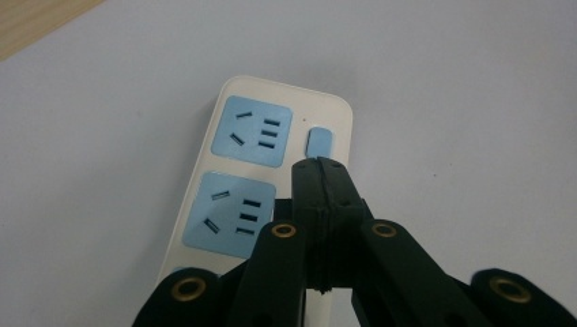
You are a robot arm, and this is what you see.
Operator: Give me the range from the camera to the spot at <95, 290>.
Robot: 138mm
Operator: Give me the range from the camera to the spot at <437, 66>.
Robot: 214mm
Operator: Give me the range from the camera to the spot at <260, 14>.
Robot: 214mm
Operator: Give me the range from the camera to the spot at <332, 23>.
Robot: 218mm
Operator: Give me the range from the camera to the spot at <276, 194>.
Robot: 134mm
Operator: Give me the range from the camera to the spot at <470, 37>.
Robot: 228mm
